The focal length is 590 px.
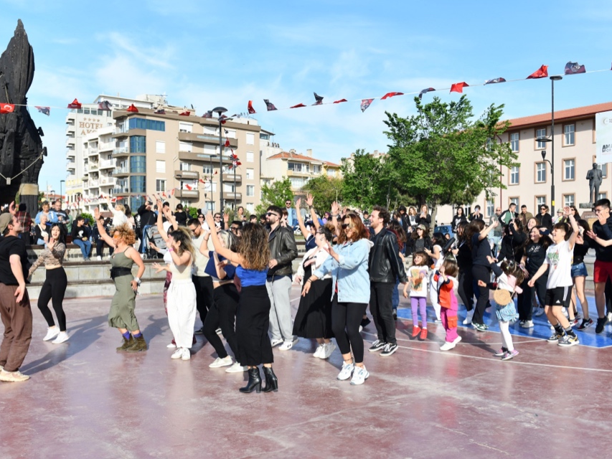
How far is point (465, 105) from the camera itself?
44517 mm

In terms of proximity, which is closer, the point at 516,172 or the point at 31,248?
the point at 31,248

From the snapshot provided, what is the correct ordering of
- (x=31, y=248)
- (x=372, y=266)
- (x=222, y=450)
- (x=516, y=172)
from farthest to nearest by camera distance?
(x=516, y=172) → (x=31, y=248) → (x=372, y=266) → (x=222, y=450)

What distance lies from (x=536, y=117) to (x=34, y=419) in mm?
61698

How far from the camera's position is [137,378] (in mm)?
6935

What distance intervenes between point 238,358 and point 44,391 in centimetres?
211

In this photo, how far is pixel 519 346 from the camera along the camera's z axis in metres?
8.79

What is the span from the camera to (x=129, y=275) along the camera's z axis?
325 inches

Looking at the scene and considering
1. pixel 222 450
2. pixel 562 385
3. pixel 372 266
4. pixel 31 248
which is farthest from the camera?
pixel 31 248

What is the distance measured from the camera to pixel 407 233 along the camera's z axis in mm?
19907

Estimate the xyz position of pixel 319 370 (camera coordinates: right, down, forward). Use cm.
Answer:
(17, 174, 730)

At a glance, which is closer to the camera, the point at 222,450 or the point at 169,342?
the point at 222,450

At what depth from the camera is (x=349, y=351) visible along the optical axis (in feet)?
22.2

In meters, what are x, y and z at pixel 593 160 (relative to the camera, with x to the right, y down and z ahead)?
(26.03, -6.26, 53.80)

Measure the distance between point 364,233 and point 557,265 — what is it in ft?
11.8

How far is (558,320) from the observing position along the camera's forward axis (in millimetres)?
8737

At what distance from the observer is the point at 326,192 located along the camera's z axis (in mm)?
78278

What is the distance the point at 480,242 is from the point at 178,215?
9964mm

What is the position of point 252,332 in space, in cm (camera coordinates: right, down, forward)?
(-56, 109, 624)

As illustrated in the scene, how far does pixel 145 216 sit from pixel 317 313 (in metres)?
11.4

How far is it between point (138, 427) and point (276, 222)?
353cm

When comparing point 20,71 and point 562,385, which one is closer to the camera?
point 562,385

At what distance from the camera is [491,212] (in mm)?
65626
